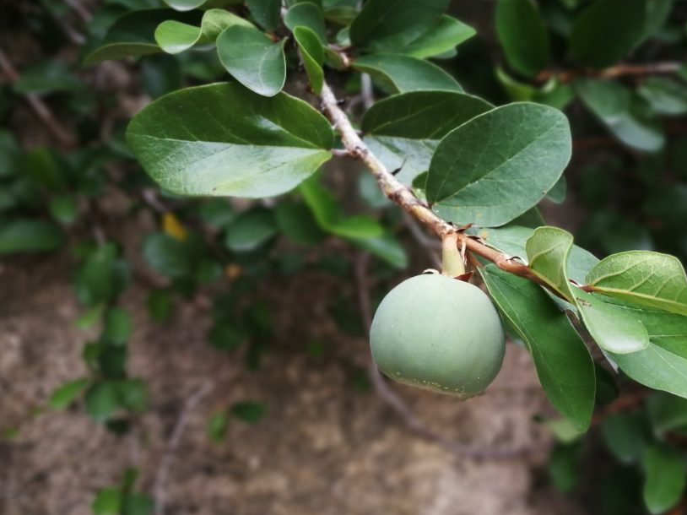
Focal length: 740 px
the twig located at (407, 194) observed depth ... 24.5 cm
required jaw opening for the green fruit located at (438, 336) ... 3.9 cm
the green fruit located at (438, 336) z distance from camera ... 21.0 cm
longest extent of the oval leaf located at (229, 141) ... 6.8 cm
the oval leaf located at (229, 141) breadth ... 3.7 cm
